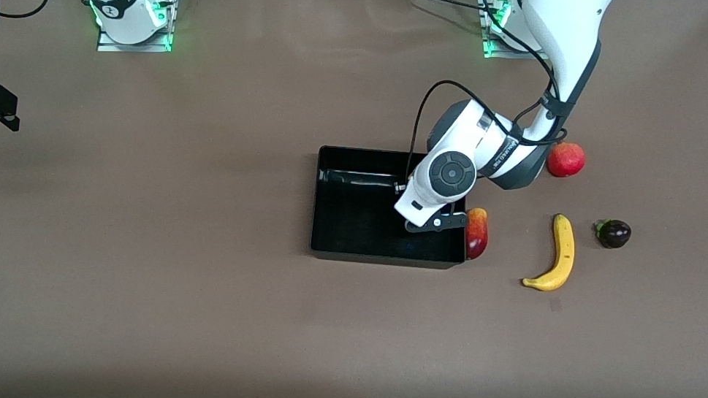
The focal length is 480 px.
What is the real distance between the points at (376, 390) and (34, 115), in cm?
105.8
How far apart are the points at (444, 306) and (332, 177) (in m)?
0.392
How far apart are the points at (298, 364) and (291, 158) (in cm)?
47.8
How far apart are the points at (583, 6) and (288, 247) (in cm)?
71.7
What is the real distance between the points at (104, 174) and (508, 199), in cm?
96.6
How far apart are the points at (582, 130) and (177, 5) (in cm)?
111.2
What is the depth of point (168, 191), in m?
1.130
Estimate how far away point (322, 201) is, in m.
1.118
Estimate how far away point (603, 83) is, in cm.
122.3
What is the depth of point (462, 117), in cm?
75.0
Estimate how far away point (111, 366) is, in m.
1.001
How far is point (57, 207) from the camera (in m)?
1.117
